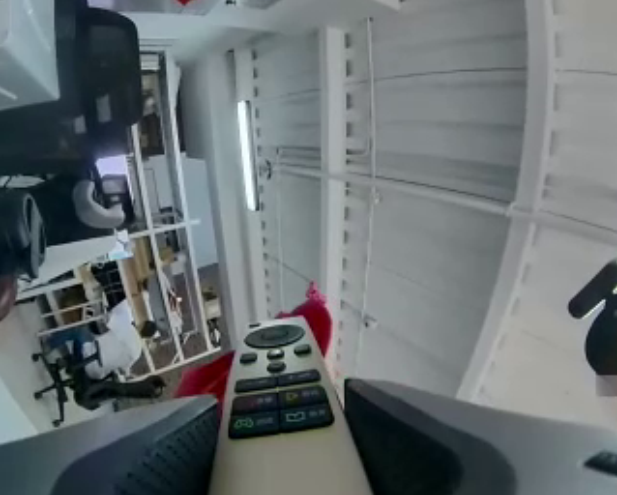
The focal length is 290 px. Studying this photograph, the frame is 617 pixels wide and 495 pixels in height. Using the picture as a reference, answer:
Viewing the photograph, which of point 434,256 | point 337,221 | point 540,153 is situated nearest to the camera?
point 540,153

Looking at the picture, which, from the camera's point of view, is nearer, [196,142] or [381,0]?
[381,0]

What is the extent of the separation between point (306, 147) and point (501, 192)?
1816 mm

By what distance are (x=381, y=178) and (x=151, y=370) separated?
12.219 feet

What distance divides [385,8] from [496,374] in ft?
8.47

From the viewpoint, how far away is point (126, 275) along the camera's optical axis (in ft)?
9.69

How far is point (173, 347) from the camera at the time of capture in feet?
12.46

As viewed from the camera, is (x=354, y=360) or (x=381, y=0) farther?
(x=354, y=360)

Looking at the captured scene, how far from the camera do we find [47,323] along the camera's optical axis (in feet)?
8.02

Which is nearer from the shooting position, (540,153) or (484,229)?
(540,153)

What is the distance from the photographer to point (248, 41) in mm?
2863

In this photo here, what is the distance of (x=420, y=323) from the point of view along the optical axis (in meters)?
2.29

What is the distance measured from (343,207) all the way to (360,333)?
1.29 metres

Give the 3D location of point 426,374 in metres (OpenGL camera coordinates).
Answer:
(1.034, -1.094, -2.354)

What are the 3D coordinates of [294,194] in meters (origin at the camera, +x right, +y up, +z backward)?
(-0.145, 0.590, -3.169)

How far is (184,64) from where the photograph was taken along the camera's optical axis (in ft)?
11.11

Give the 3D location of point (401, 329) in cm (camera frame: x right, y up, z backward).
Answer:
(81.7, -71.8, -246.8)

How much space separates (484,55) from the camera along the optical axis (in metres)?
1.36

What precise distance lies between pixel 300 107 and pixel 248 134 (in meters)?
0.58

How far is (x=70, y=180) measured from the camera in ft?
4.11

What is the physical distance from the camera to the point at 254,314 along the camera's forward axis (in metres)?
4.45

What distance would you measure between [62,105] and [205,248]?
3811 mm

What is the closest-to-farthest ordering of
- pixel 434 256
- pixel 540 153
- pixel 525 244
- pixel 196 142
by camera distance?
pixel 540 153
pixel 525 244
pixel 434 256
pixel 196 142
